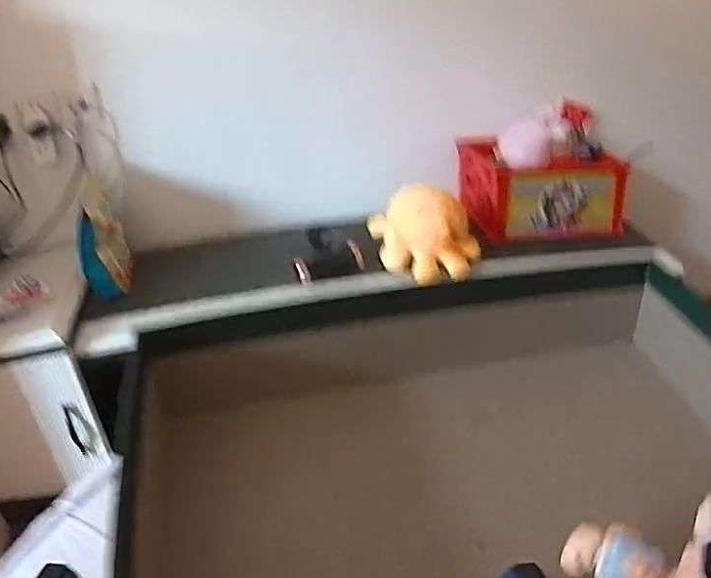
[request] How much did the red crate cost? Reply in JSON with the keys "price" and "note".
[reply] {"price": null, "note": "The photo can't show what the red crate cost."}
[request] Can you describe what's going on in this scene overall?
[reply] The slightly blurry photo shows a dark ledge against a pale wall, holding a few toys and other items, with a large brown recessed area with a dark rim in front of it. A baby doll lies near the bottom right, and there are cables and a socket on the wall at the left.
[request] Relative to point <507, 390>, how far back does point <53, 142> sit? Tell me briefly.
[reply] 77.9 cm.
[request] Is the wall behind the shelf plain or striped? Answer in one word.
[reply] Plain
